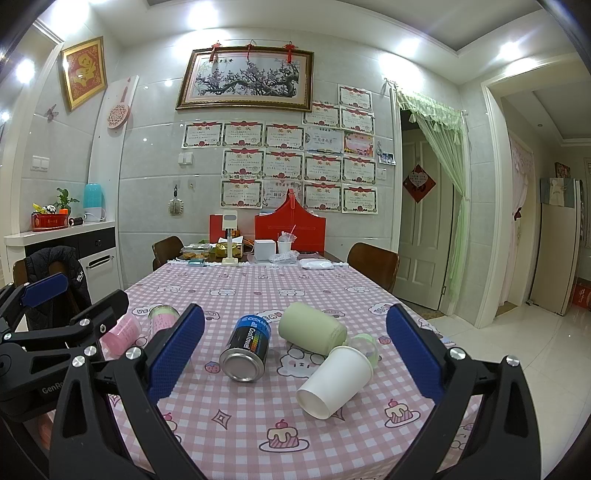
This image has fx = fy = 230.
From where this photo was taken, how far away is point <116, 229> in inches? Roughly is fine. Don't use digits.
Fifty-two inches

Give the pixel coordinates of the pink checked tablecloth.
<258, 413>

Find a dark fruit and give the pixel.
No dark fruit in this image

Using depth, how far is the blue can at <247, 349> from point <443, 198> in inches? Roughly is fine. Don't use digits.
Ninety-four inches

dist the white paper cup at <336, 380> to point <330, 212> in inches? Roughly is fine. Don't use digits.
Fifty-five inches

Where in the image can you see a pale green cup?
<312, 332>

